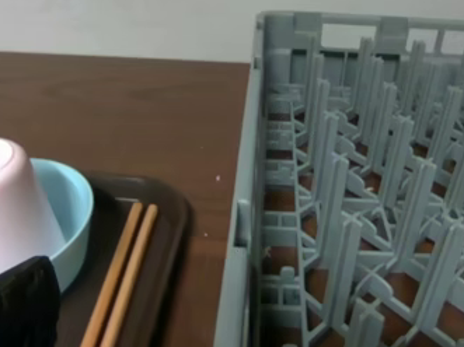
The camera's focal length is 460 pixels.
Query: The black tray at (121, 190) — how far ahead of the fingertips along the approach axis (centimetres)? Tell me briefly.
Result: Around 24.0 centimetres to go.
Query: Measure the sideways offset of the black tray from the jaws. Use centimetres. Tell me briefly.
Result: 12.0 centimetres left to line up with the black tray.
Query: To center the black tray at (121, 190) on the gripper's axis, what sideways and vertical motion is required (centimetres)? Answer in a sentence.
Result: The alignment correction needed for the black tray at (121, 190) in the tool frame is 12.0 centimetres left and 12.8 centimetres down.
